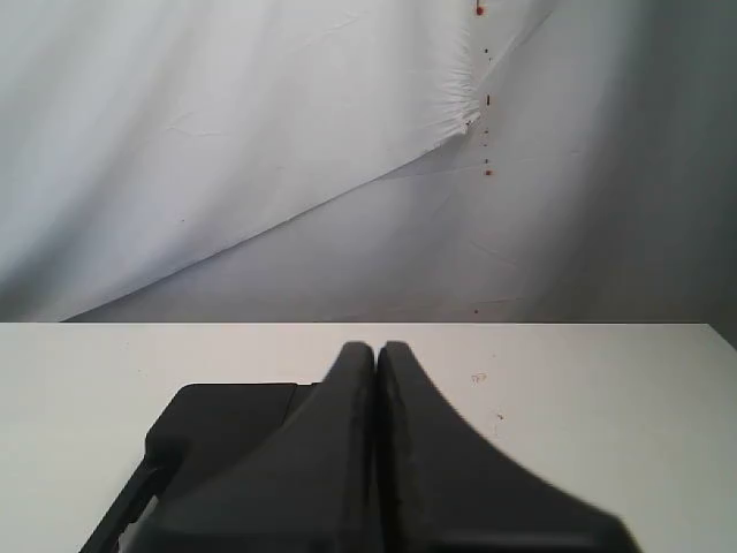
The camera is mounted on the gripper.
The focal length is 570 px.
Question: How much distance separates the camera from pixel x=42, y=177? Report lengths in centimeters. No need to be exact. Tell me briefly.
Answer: The camera is 90 centimetres from pixel x=42, y=177.

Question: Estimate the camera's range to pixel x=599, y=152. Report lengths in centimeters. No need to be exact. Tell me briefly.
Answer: Pixel x=599, y=152 sits about 89 centimetres away.

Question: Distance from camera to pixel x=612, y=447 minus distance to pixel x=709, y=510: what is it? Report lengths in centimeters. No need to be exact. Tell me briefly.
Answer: Just about 7 centimetres.

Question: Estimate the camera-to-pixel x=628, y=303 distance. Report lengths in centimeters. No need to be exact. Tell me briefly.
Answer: Pixel x=628, y=303 sits about 96 centimetres away.

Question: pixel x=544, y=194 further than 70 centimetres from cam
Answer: yep

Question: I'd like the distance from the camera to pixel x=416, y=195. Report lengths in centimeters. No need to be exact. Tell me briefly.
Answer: Looks like 92 centimetres.

